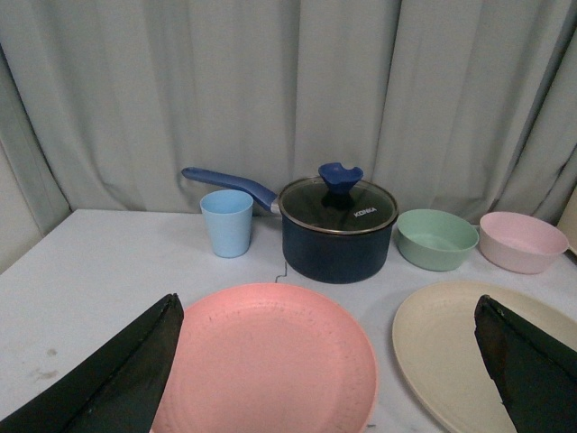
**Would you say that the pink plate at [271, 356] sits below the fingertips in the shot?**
Yes.

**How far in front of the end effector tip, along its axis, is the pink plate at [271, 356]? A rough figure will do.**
Around 19 cm.

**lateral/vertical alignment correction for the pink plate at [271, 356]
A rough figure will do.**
3 cm left, 26 cm down.

